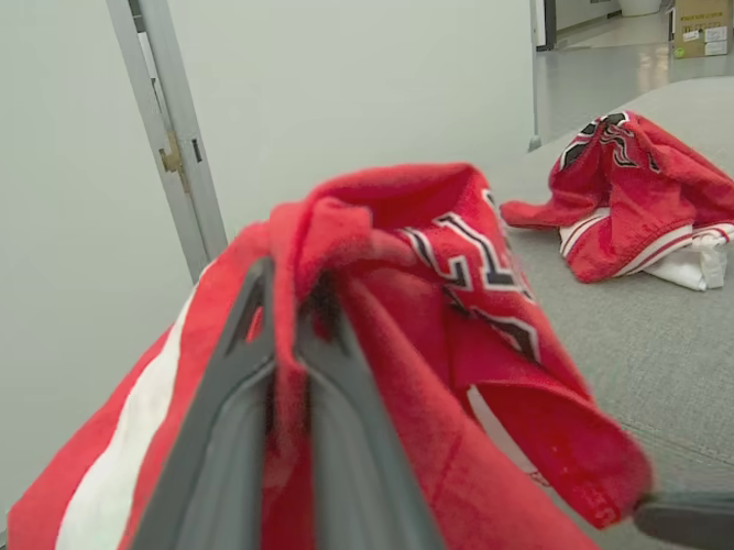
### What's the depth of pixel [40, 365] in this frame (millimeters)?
Approximately 660 millimeters.

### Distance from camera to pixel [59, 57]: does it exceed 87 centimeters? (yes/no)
No.

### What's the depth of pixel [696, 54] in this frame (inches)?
Approximately 121.0 inches.

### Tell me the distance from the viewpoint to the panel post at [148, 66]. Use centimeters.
Approximately 69.2 centimeters.

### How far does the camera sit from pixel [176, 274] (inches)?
Approximately 30.9 inches.

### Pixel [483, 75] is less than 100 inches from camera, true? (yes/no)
Yes.

